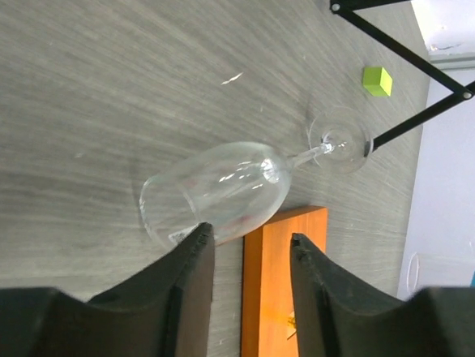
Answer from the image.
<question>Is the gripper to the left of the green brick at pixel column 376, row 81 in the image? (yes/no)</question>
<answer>Yes</answer>
